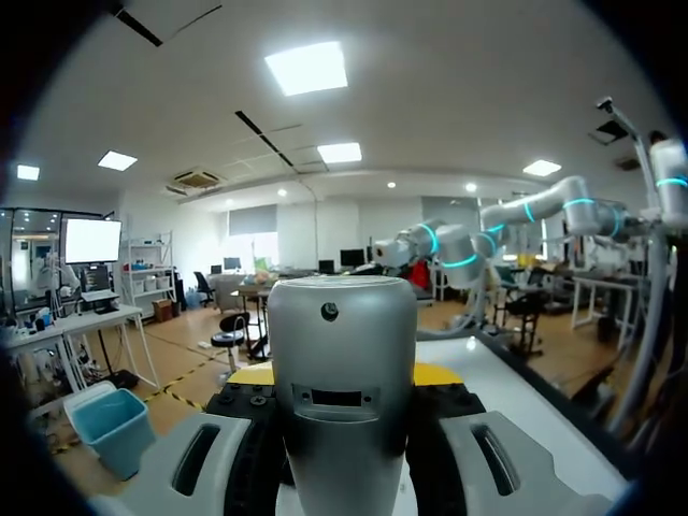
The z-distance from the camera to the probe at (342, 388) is 0.06 m.
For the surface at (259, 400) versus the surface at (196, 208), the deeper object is the surface at (196, 208).
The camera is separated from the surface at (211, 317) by 3.71 m.
